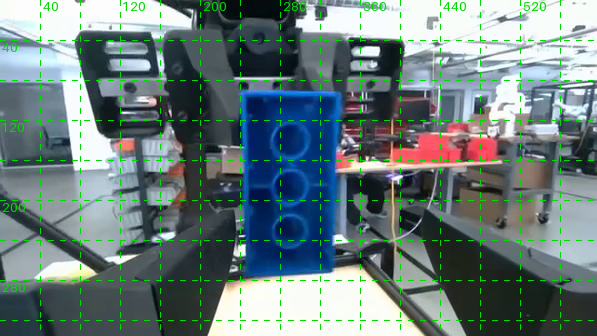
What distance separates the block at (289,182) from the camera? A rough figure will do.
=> 0.11m.
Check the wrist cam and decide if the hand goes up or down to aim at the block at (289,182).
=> Up.
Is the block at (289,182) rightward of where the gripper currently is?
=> No.
